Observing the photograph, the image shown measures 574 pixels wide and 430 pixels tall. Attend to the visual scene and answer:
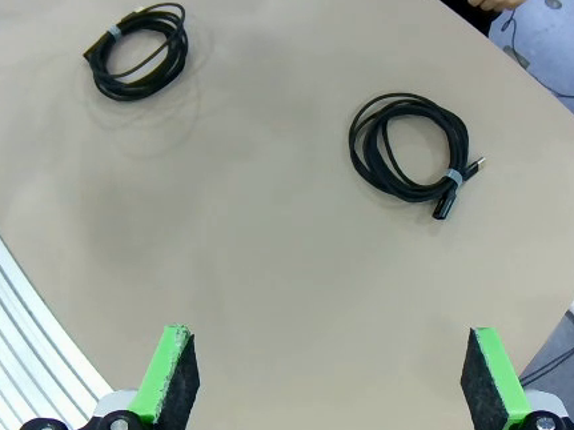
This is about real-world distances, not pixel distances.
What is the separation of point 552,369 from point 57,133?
1.410 m

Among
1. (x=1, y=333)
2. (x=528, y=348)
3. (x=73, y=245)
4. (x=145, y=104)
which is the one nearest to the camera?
(x=528, y=348)

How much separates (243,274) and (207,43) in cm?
28.3

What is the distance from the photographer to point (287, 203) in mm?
497

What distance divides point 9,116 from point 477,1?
69.1cm

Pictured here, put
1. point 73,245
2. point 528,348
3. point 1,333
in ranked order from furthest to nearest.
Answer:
point 1,333, point 73,245, point 528,348

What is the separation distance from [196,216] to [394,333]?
0.233 meters

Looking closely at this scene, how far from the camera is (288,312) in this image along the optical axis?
0.466m

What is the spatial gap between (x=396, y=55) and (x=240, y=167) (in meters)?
0.232

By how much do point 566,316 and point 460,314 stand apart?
1101 millimetres

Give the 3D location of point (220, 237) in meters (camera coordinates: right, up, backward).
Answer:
(-0.068, -0.023, -0.487)

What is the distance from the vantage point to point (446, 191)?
48.0 centimetres

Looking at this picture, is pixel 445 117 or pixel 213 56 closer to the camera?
pixel 445 117

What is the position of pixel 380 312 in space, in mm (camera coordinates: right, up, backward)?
(92, -97, -465)

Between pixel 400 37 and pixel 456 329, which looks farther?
pixel 400 37

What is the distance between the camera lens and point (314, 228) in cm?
48.9

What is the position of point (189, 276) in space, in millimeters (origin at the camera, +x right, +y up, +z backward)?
(-98, -61, -476)

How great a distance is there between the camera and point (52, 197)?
499mm

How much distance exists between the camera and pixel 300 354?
455 millimetres

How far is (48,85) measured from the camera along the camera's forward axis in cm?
54.0

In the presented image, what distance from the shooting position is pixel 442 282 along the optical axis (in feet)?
1.550

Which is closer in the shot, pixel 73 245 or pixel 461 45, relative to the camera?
pixel 73 245

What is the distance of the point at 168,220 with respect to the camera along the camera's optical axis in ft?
1.614
